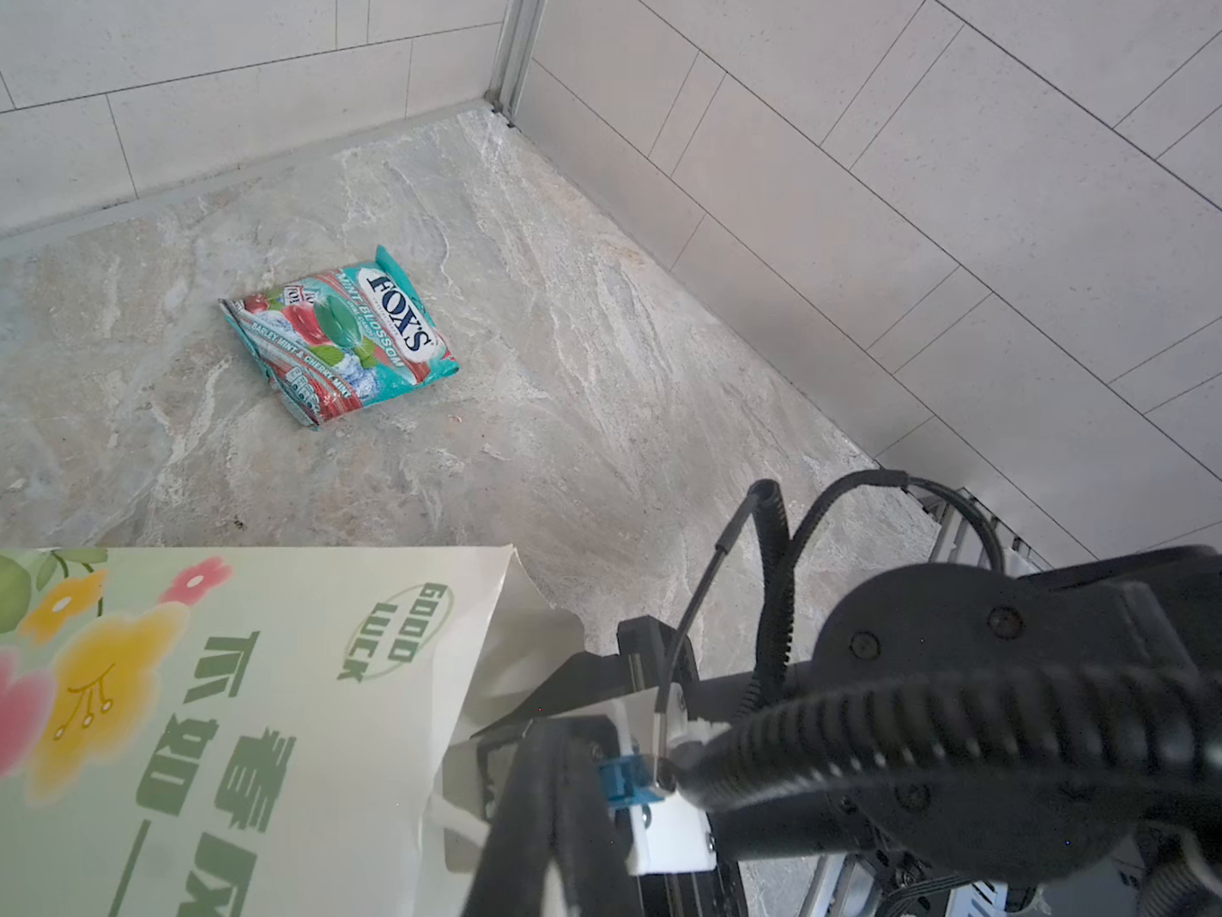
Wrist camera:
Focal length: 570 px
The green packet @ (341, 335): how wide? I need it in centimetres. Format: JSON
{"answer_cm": 13.9}
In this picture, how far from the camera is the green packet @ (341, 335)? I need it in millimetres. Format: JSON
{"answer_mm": 447}
